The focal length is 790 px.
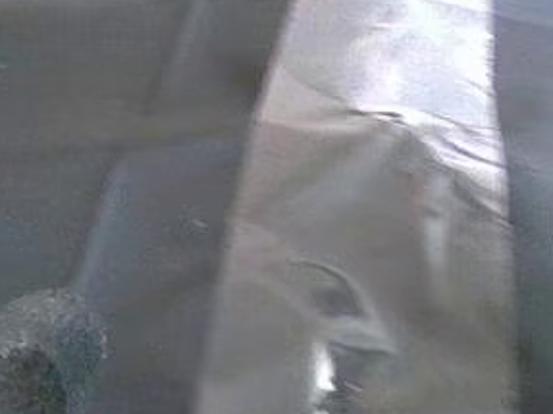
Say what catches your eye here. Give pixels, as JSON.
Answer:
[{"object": "clear plastic bag", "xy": [374, 260]}]

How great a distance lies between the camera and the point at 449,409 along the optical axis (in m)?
0.127

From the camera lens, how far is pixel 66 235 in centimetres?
18.0

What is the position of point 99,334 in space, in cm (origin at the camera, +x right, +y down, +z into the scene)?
(-2.3, 1.7, 10.1)

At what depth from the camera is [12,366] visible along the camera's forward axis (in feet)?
0.242

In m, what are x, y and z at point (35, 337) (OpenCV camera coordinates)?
(-0.025, 0.014, 0.080)

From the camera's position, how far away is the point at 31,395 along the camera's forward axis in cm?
7.7

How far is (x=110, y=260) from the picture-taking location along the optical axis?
17.0cm

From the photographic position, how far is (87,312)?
99mm

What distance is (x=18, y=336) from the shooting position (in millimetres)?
79

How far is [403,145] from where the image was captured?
176 mm
